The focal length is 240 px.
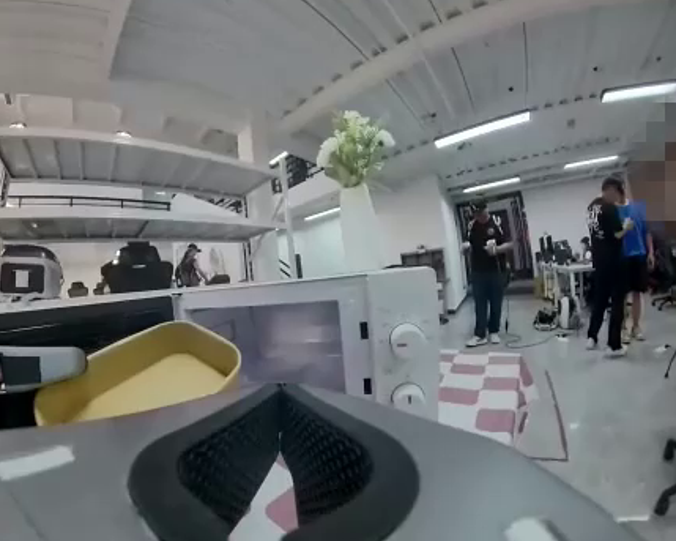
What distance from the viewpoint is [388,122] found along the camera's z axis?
9.388 feet

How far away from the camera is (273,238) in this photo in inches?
82.94

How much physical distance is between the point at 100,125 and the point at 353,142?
308.4cm

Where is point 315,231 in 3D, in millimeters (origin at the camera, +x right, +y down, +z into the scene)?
(-458, -845, 5037)

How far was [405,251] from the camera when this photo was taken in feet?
15.56

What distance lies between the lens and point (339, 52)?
169.7 centimetres

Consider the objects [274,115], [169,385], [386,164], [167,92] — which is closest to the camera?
[169,385]

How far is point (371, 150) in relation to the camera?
0.45 m

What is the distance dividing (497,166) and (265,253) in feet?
16.38

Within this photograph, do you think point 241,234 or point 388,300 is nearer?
point 388,300

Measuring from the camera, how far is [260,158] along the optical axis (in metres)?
2.17

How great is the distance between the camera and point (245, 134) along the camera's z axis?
212.5cm

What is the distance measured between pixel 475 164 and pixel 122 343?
5513 mm

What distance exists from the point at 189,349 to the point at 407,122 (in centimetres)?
353.9

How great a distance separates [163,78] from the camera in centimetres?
138.4

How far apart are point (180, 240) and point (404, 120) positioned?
3.00m

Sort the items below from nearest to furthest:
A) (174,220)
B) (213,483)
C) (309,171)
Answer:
(213,483), (174,220), (309,171)

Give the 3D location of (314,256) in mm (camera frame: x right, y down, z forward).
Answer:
(-492, -302, 5008)

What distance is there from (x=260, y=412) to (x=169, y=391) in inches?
6.04

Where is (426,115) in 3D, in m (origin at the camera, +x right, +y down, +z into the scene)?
(1.203, -1.959, 2.772)

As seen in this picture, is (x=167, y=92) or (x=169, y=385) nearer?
(x=169, y=385)

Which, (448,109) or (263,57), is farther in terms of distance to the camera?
(448,109)

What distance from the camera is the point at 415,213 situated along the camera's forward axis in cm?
462.5
